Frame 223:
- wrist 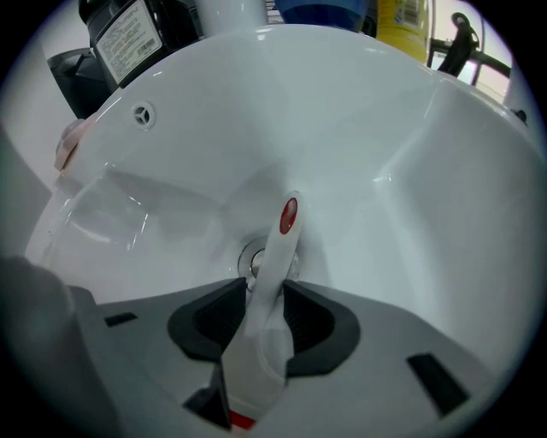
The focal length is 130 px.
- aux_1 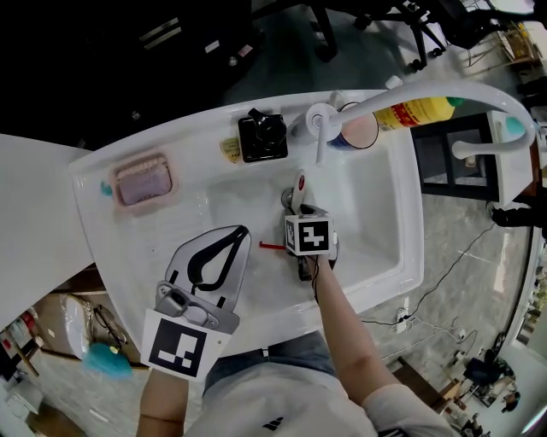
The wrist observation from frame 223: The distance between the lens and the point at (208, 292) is 7.7 cm.
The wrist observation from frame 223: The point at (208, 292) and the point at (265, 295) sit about 4.9 cm from each other.
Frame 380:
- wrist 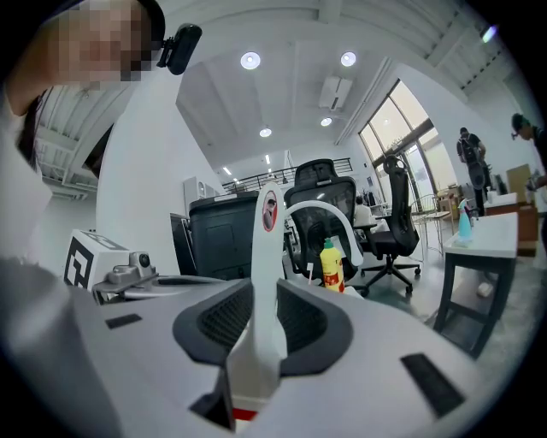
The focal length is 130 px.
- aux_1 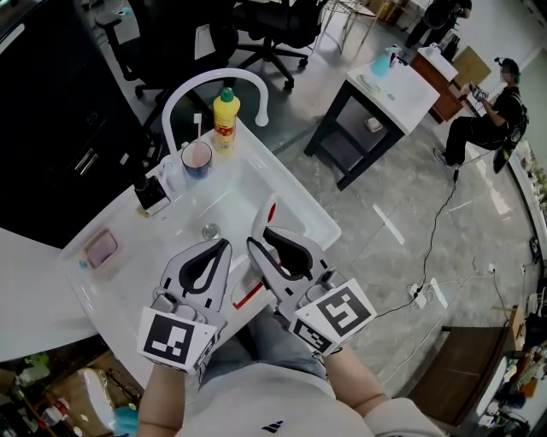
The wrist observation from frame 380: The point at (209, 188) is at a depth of 241.4 cm.
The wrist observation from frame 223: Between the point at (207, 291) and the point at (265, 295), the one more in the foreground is the point at (207, 291).
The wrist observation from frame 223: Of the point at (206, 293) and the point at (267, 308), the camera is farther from the point at (267, 308).
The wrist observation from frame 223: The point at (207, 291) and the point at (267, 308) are 5.6 cm apart.
